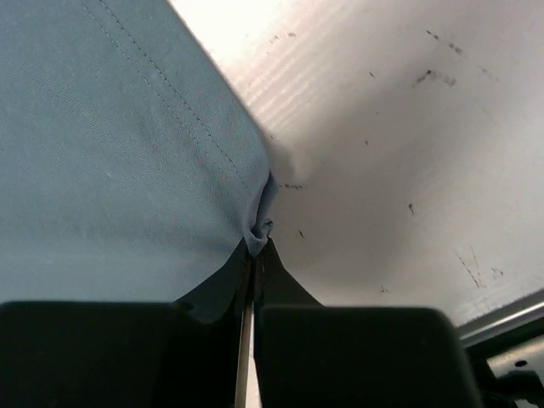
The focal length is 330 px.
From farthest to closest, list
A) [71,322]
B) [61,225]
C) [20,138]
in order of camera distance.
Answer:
[61,225]
[20,138]
[71,322]

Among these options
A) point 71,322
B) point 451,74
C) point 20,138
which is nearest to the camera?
point 71,322

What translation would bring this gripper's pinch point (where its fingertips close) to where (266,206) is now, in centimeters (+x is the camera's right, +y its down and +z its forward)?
(0.4, -1.8, 0.2)

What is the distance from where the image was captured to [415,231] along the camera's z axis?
15.4 cm

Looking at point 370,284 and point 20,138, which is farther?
point 370,284

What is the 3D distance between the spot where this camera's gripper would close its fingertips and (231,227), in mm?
16

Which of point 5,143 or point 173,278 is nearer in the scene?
point 5,143

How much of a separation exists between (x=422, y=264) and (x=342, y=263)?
0.039m

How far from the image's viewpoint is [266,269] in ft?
0.337

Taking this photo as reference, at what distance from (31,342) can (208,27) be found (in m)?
0.114

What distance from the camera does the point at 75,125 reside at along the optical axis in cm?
13.7

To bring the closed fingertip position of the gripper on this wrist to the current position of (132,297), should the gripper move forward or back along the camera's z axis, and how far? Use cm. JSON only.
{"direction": "forward", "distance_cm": 3.7}

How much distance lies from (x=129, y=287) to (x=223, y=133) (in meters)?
0.107

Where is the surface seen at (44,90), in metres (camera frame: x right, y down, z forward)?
(-0.090, -0.047, 0.130)

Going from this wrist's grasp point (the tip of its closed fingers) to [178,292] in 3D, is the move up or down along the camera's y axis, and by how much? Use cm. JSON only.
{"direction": "down", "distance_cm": 2.9}

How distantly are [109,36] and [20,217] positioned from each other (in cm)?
10.3

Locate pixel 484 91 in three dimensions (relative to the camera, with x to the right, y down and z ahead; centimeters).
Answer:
(7.8, -4.3, 12.1)

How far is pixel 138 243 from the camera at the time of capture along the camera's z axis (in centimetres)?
16.6

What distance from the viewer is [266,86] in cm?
12.5

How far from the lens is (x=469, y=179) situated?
13.9cm

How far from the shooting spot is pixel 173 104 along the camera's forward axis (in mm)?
130

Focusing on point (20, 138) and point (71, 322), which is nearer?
point (71, 322)

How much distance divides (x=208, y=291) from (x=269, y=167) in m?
0.069

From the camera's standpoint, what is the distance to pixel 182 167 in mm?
142

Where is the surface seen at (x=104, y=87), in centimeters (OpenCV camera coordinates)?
(-6.5, -4.7, 12.8)

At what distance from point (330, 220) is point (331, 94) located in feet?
0.185

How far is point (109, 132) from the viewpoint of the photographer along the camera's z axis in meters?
0.138
